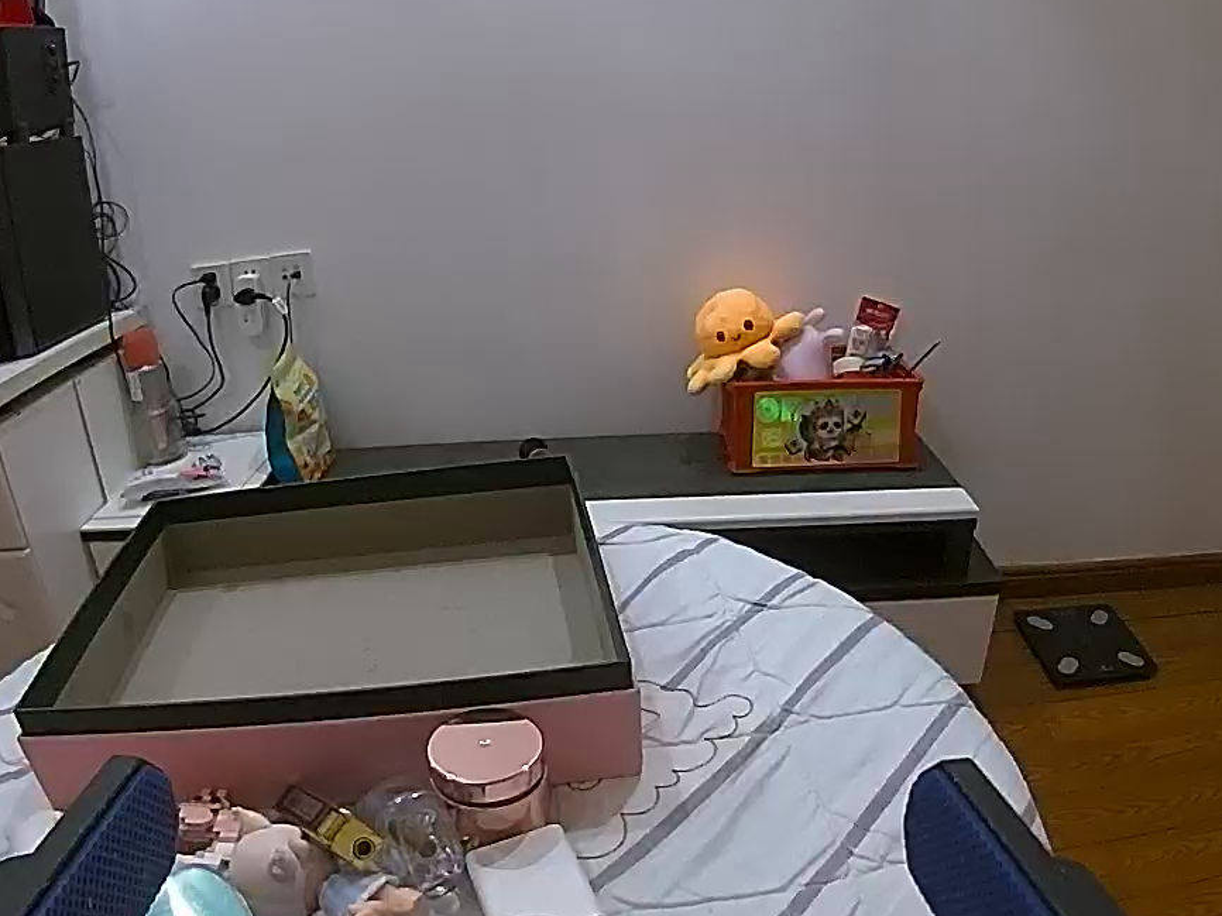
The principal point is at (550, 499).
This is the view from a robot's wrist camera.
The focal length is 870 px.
<question>Where would the rose-gold jar be in the camera's coordinate system (x right, y forward, z up)? Give x, y, z in millimetres.</question>
<answer>[-18, 313, -88]</answer>
<question>Estimate the camera-relative 3D coordinates of the plush doll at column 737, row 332. Units: millimetres. Axes: x right, y forward, z up.</question>
<answer>[317, 1325, 296]</answer>
